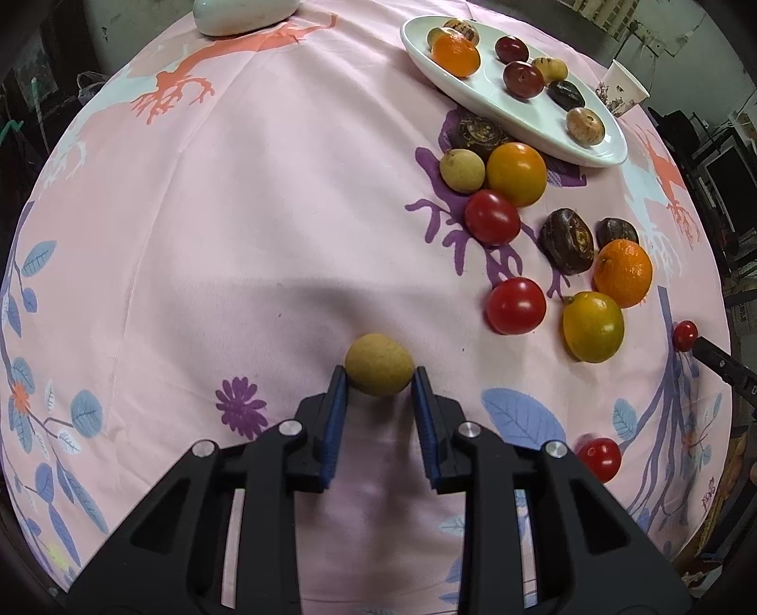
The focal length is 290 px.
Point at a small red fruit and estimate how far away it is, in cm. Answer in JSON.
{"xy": [516, 306], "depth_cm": 13.0}
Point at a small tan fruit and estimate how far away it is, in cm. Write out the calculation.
Location: (379, 368)
Opposite edges: (348, 351), (409, 381)
Size in the image = sqrt((409 - 348)^2 + (381 - 351)^2) = 68 px
Actual size ≈ 2.7 cm
Distance from the camera = focal length * actual size / size in the image = 290 * 2.7 / 68 = 11.5 cm
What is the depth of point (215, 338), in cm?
12.2
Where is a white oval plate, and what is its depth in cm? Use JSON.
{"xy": [487, 86], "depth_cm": 20.7}
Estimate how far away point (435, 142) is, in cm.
17.5
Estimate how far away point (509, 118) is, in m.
0.154
